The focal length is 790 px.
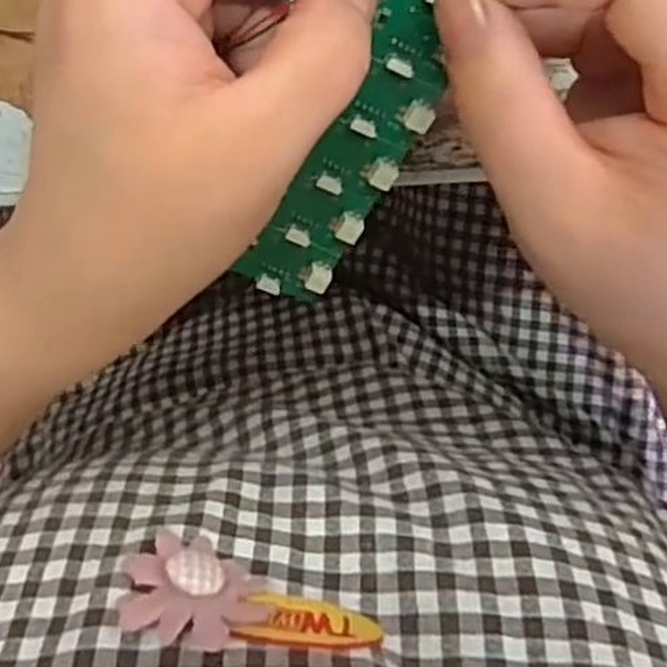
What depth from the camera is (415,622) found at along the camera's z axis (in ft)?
0.748

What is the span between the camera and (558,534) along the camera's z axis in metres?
0.243

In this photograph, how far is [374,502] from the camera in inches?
9.81

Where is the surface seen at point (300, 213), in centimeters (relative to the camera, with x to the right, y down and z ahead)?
(-1.0, -3.6, 22.7)

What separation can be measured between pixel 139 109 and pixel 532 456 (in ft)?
0.652

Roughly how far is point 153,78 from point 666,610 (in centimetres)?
18.9

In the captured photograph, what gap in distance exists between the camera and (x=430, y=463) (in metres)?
0.263

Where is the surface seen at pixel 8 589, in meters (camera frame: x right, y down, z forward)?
(-0.083, 0.061, 0.215)

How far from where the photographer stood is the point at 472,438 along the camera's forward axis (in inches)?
12.11

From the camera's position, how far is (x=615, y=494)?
11.12 inches

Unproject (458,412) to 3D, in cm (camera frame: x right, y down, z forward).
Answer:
(4.7, 2.6, 32.3)

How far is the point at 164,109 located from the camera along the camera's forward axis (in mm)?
155

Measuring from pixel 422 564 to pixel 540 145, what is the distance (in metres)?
0.119

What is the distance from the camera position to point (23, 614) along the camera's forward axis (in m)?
0.210

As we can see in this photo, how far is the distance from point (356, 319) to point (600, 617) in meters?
0.199

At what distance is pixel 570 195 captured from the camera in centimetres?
17.5

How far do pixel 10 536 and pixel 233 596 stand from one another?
0.216ft

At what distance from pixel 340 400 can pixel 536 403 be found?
12.6 cm
